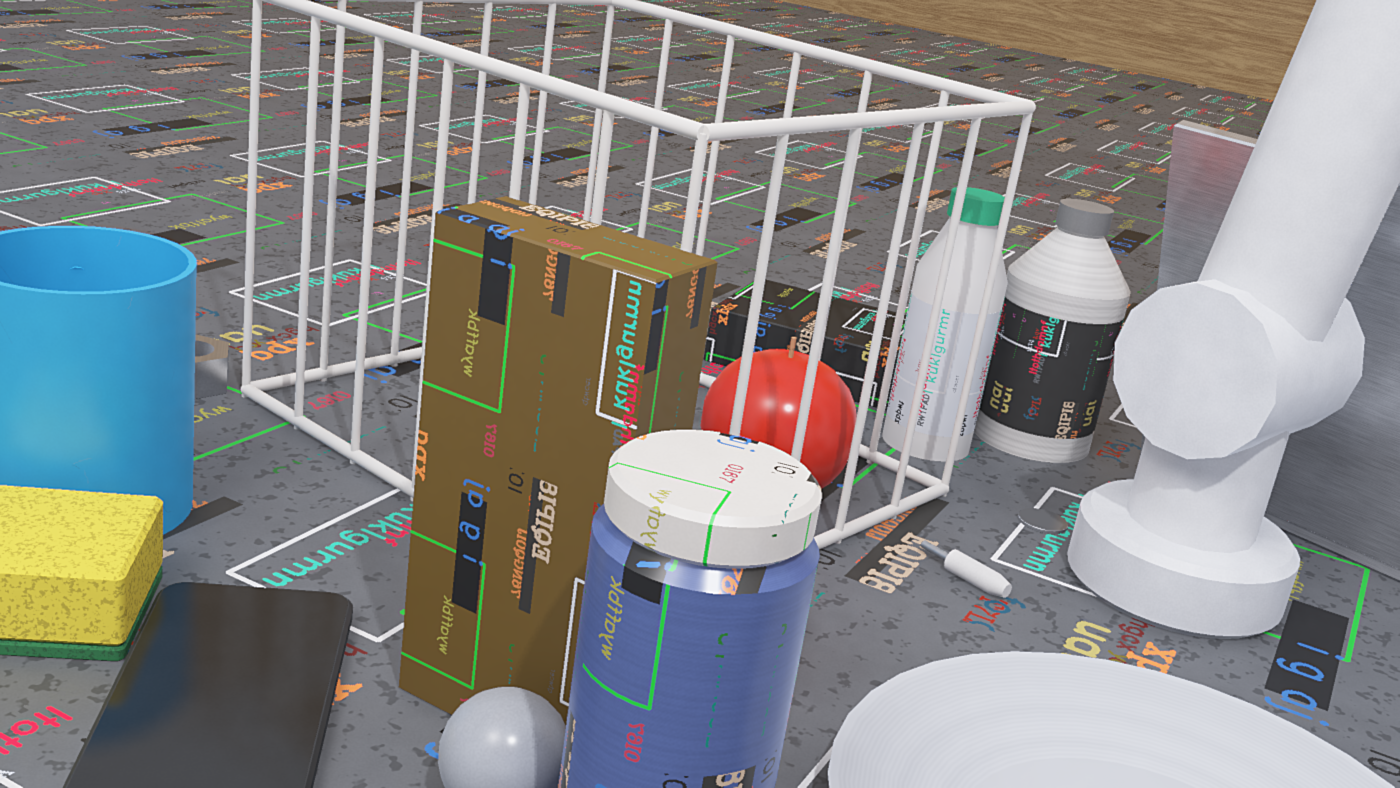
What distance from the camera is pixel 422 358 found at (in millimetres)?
644

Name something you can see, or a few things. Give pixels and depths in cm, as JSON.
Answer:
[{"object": "coin", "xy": [1042, 521], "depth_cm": 74.4}, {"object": "bottle", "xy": [948, 332], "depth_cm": 77.8}]

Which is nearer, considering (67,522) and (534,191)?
(67,522)

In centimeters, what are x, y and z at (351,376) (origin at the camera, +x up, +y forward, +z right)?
(1.0, 79.9, -19.3)

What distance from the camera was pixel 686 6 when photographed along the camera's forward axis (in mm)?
2697

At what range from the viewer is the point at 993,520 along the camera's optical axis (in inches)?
29.20

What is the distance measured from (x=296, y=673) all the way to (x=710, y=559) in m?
0.215

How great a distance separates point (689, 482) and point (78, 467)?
309mm

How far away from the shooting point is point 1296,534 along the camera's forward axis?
0.775 m

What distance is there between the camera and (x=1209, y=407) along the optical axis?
0.625 meters

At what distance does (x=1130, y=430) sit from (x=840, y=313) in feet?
0.637

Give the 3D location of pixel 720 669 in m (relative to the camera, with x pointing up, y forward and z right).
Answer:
(-0.072, 0.378, 0.005)

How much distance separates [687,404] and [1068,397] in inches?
15.94

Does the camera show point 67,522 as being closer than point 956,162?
Yes

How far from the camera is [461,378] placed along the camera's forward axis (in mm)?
475

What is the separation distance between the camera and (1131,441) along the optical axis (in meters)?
0.878

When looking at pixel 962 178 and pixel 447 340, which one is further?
pixel 962 178

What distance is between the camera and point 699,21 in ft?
2.651
